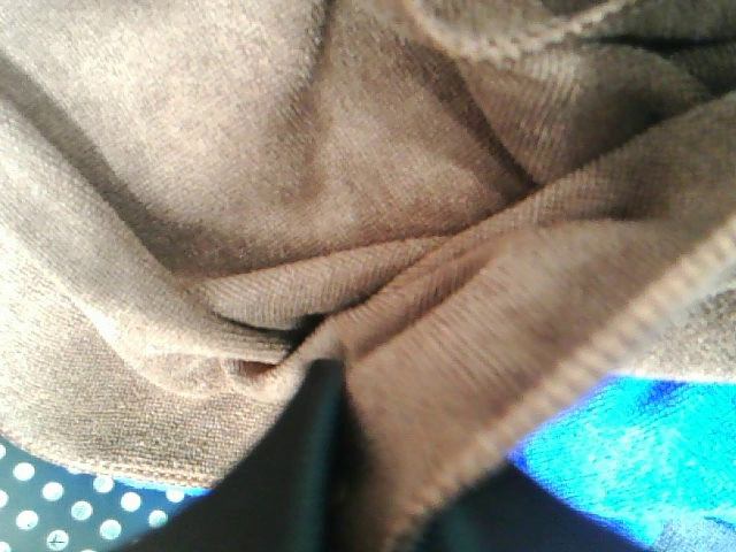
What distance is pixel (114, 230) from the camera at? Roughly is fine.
approximately 132 millimeters
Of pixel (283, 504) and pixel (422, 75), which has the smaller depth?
pixel (283, 504)
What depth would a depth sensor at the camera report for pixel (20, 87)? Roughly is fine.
approximately 125 millimeters
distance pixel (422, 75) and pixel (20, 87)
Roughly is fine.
approximately 87 millimeters
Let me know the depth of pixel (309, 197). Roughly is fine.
approximately 129 millimeters
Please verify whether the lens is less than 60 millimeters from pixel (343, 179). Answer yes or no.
no
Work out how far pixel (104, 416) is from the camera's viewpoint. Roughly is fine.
approximately 160 millimeters
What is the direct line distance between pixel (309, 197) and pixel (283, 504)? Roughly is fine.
approximately 74 millimeters
